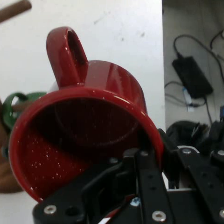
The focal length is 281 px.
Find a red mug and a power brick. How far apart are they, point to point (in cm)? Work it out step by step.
Red mug: at (88, 135), depth ≈ 23.3 cm
Power brick: at (193, 76), depth ≈ 115.8 cm
Difference in the image plane ≈ 40.2 cm
Depth difference = 115.8 - 23.3 = 92.5 cm
Total distance = √(difference in the image plane² + depth difference²) = √(40.2² + 92.5²) = 100.9 cm
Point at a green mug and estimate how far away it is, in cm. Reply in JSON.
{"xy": [7, 111], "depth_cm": 32.0}
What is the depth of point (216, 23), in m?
1.352
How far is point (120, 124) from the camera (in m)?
0.226
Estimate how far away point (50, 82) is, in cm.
51.2
